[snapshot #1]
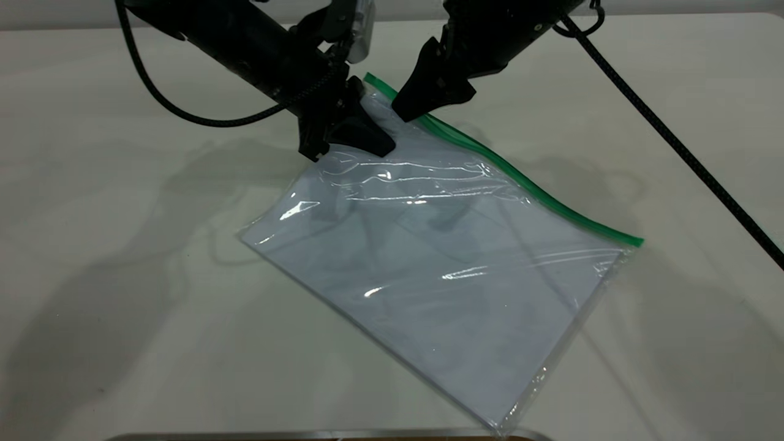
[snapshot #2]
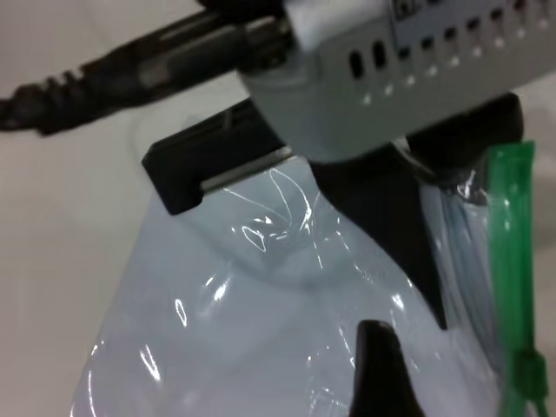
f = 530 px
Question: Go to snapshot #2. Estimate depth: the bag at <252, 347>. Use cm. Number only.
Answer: 25.3

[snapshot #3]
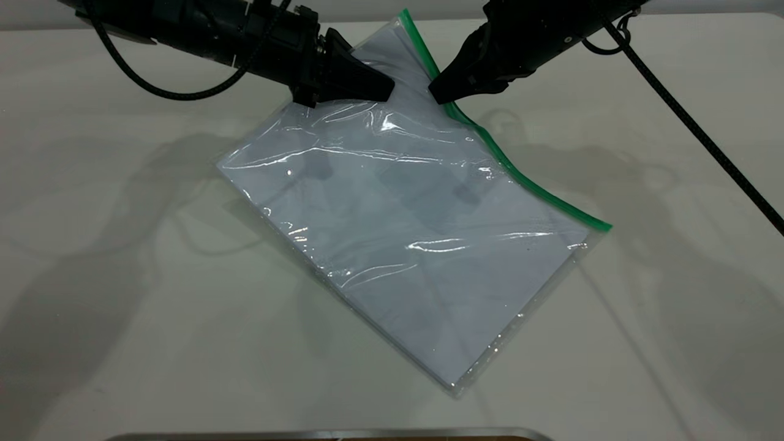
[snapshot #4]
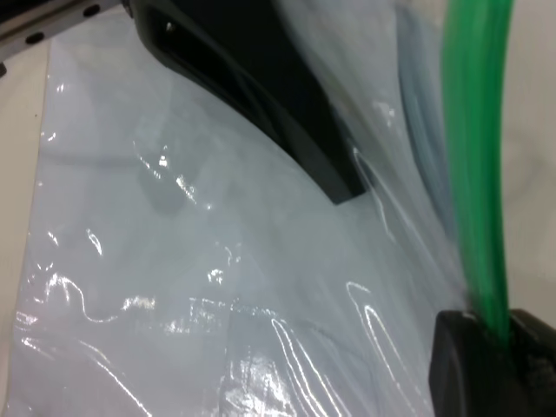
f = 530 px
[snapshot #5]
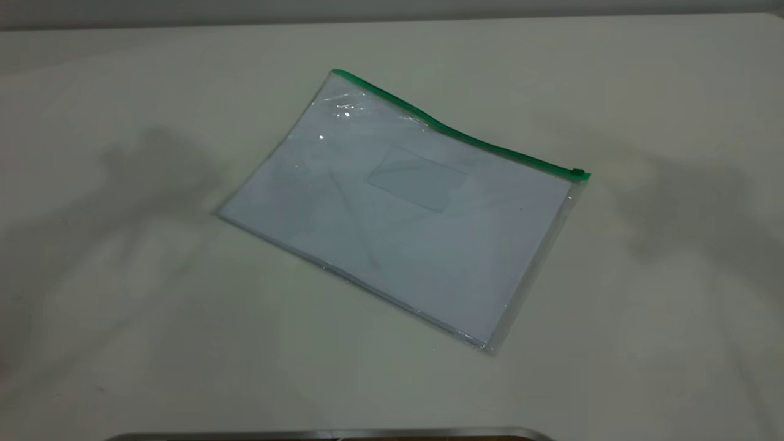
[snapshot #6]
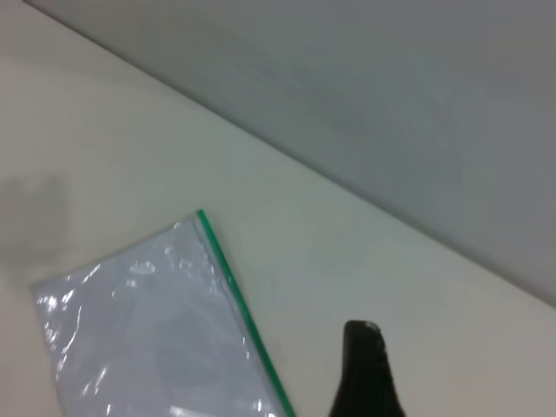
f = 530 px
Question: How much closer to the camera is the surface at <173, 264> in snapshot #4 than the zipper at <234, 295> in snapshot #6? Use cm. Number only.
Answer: 42.4

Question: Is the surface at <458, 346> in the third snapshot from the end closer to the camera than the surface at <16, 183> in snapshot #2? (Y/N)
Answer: Y

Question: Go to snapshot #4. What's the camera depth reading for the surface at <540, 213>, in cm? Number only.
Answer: 22.0

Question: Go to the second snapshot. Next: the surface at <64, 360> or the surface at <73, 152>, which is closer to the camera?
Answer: surface at <64, 360>

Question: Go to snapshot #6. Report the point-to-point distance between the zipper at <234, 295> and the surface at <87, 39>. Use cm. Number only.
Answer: 52.1

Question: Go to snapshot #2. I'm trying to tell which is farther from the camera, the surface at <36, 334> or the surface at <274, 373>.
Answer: surface at <36, 334>

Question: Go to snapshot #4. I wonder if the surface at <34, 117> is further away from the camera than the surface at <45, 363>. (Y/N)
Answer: Y

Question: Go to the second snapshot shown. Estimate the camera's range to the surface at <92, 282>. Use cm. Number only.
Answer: 28.7

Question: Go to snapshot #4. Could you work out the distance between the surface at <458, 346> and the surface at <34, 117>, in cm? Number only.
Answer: 27.7

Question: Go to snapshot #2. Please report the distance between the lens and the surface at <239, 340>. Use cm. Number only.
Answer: 25.6

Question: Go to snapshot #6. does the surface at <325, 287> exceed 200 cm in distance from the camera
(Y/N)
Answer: N

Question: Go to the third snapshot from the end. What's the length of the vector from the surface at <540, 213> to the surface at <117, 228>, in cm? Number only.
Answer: 19.7

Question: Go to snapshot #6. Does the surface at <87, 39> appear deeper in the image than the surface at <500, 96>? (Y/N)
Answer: Y

